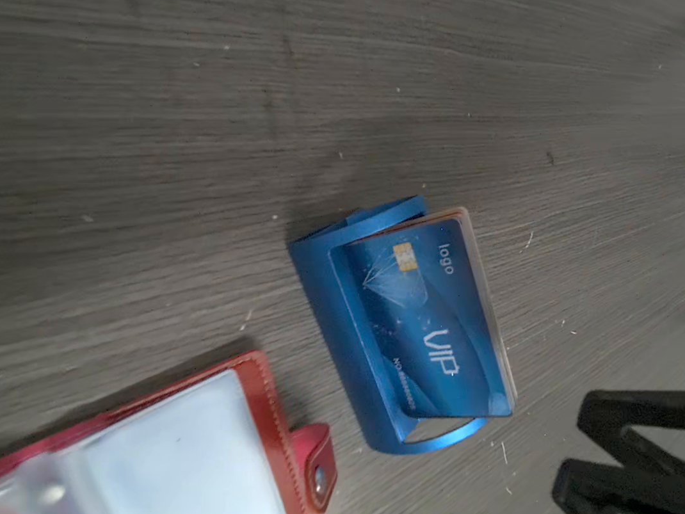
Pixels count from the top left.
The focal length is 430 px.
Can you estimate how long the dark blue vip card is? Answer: 8.6cm
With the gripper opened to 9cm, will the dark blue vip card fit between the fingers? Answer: yes
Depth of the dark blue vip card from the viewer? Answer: 17.9cm
